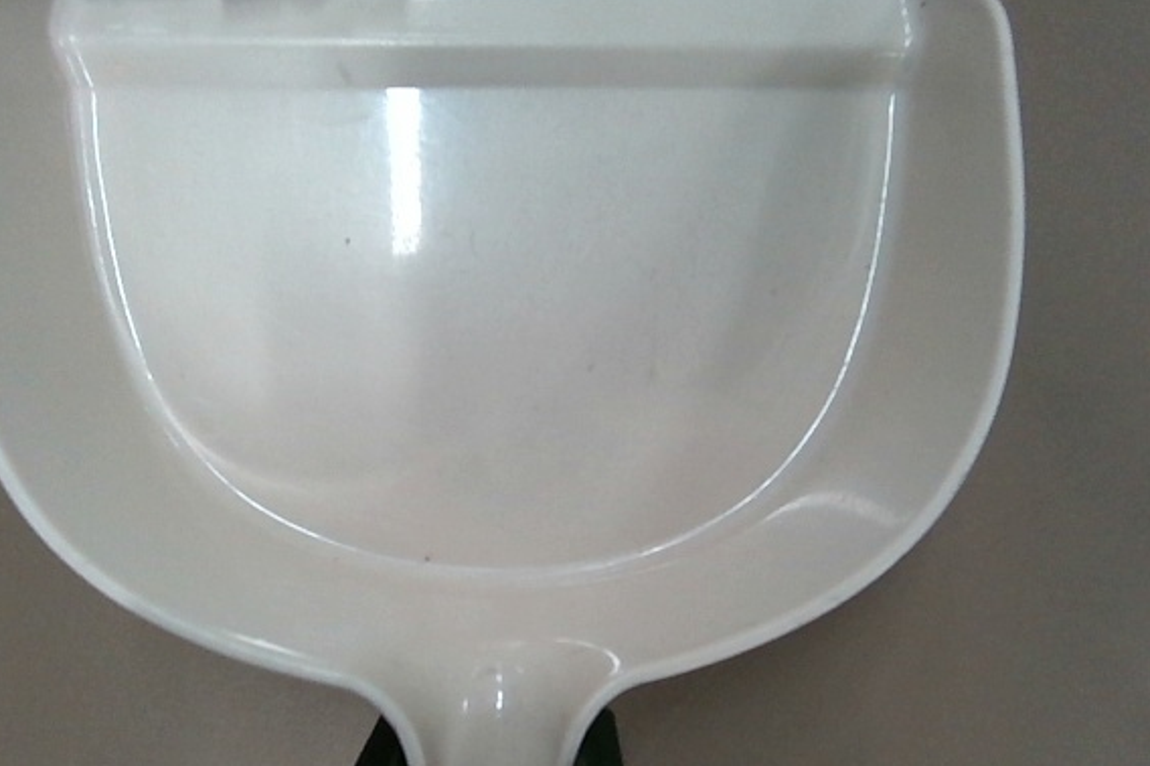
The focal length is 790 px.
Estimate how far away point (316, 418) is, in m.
0.202
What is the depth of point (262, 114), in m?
0.199
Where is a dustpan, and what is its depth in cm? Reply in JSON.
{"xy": [480, 357], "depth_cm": 20.3}
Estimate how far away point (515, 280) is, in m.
0.202
